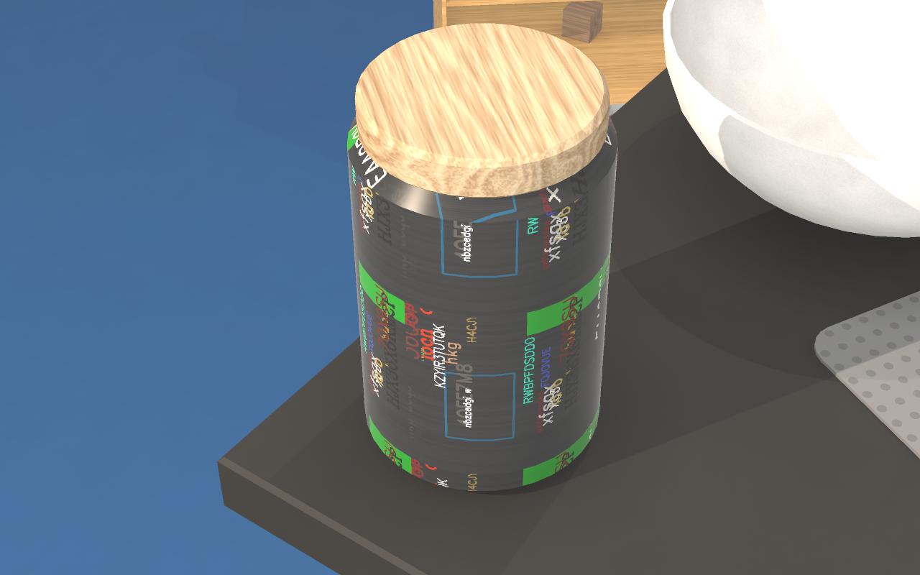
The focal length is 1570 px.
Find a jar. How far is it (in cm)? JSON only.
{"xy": [482, 251], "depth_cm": 48.6}
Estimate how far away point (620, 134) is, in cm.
73.2
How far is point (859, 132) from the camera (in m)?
0.725
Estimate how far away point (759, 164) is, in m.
0.625
